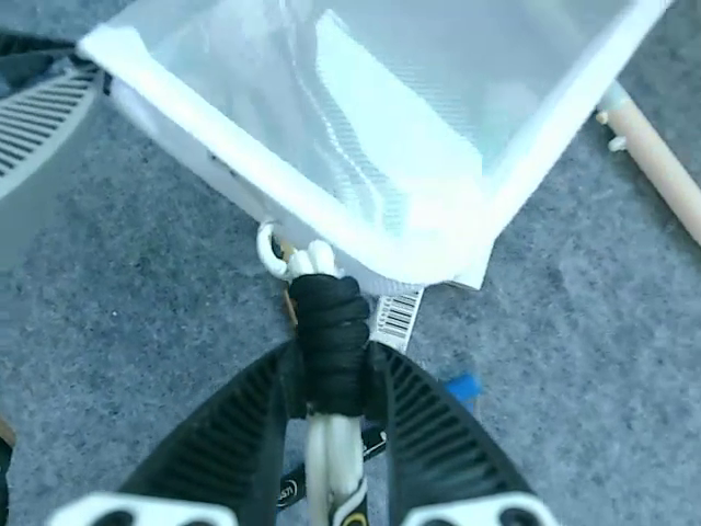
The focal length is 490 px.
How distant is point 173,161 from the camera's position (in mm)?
206

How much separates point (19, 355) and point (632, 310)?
249 millimetres

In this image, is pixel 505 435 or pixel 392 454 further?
pixel 505 435

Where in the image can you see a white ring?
[268, 248]

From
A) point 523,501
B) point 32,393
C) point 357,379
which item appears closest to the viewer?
point 523,501

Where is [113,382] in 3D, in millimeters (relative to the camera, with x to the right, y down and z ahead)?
(-100, 48, 199)

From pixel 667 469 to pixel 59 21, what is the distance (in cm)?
31.3

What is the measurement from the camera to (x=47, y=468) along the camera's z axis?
0.196 metres

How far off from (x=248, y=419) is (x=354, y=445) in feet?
0.106

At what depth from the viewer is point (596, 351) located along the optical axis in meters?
0.202

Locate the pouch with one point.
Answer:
[360, 109]

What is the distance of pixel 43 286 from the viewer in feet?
0.659

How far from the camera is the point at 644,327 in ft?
0.667

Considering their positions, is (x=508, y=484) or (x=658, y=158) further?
(x=658, y=158)

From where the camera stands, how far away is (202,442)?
8.9cm

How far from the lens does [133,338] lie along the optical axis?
0.657 ft

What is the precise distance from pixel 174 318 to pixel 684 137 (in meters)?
0.225

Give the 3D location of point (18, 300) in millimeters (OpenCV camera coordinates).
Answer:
(-140, 15, 200)

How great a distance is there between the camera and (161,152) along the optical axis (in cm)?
20.6
